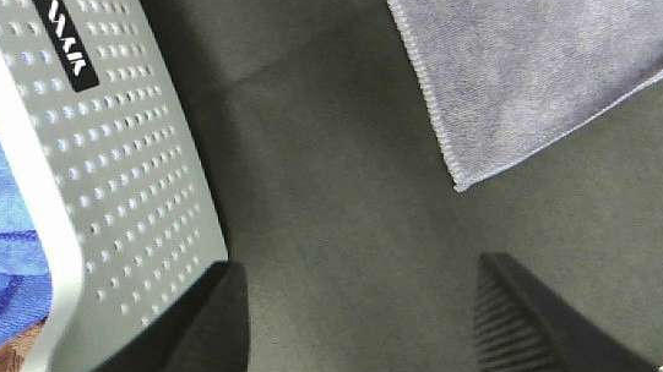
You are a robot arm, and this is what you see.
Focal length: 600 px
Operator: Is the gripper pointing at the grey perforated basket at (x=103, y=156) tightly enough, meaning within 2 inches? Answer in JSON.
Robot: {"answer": false}
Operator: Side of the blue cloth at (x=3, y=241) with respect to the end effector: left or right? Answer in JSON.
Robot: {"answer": "left"}
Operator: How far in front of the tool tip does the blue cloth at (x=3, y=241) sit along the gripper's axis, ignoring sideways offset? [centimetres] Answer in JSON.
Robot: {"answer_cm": 16.7}
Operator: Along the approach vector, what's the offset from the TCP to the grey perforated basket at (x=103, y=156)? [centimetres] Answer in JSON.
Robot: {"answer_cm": 11.4}
